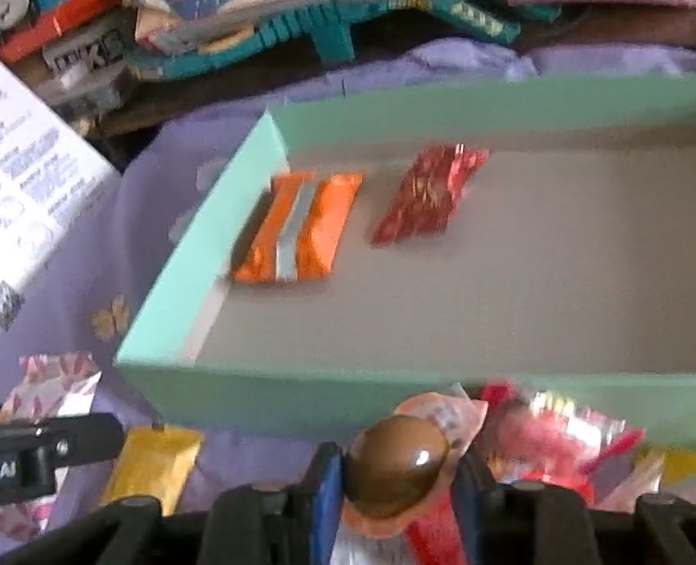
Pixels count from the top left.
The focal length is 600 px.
Q: Estimate the camera's range to point column 569, row 297. Give it in centimetres.
A: 30.1 centimetres
Q: Under 4 centimetres from the camera, point column 248, row 508? Answer yes or no.
A: no
Q: Is point column 426, row 56 located more distant from the camera compared to point column 448, row 311? Answer yes or no.
A: yes
Q: How much distance separates the camera from point column 58, row 84, in centimetres?
A: 72.7 centimetres
Q: Depth to point column 585, row 257, please. Give it in centimetres.
A: 31.8 centimetres
Q: Along the viewing direction, how far away is point column 505, row 509, in centimetres?
A: 9.2 centimetres
